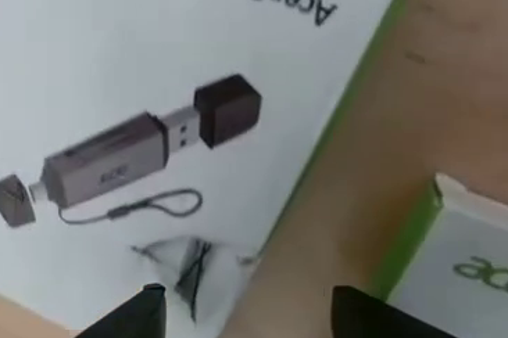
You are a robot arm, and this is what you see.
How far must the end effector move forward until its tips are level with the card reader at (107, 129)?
8 millimetres.

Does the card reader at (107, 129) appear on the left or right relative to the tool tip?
Left.

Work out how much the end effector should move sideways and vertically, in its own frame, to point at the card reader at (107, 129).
33 millimetres left, then 40 millimetres up.

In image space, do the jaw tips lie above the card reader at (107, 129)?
No.

